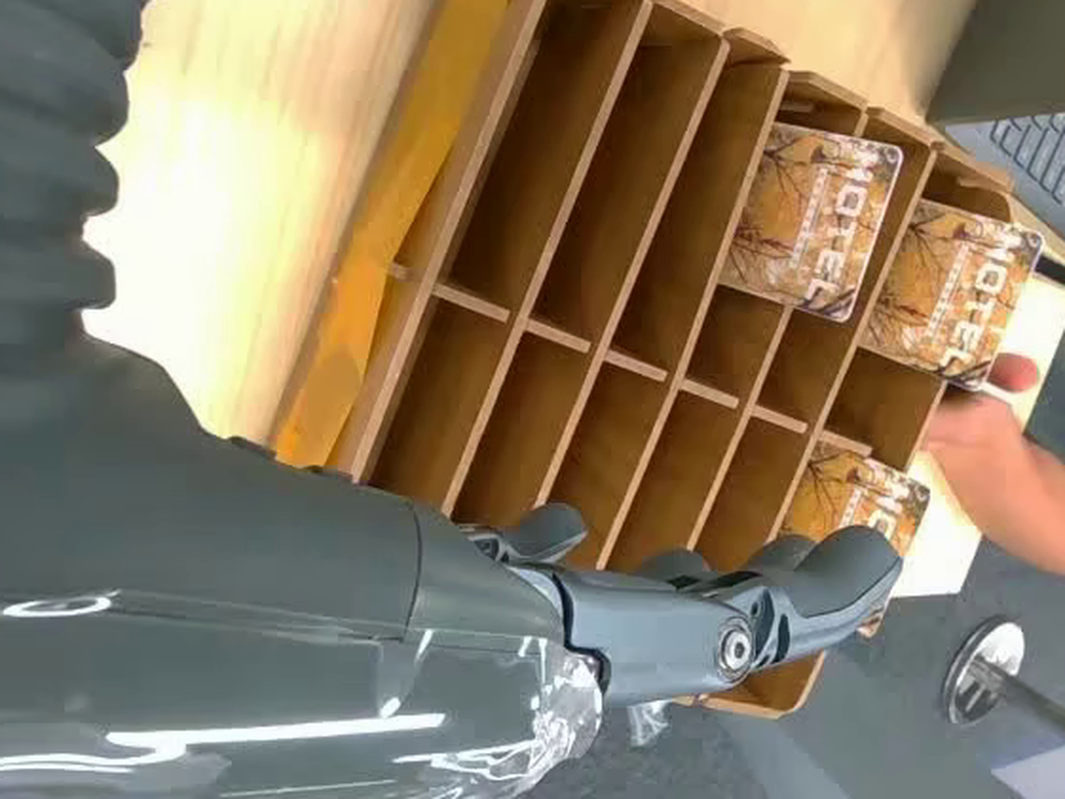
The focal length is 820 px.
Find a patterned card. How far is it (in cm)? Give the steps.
Position in the image: (826, 173)
Edge pixels: (785, 300), (838, 136)
Size in the image = √((838 - 785)² + (300 - 136)²) = 172 px
Real size ≈ 5.1 cm
Distance = focal length × real size / size in the image = 820 × 5.1 / 172 = 24.3 cm
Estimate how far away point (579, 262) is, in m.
0.247
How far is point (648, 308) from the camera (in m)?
0.256
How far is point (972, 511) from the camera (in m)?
0.555
